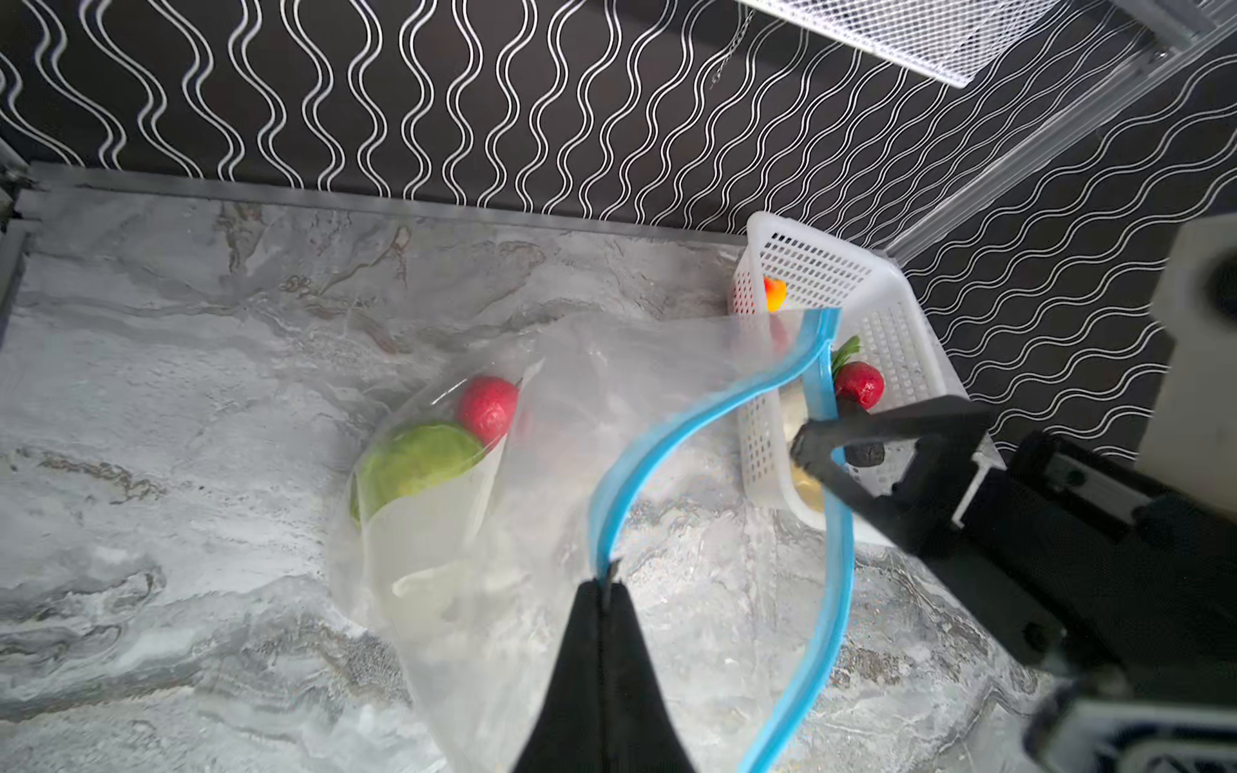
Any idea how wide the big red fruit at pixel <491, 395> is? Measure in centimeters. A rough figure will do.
5 cm
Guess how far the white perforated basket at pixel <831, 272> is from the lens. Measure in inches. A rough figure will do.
23 in
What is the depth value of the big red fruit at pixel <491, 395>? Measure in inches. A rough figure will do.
16 in
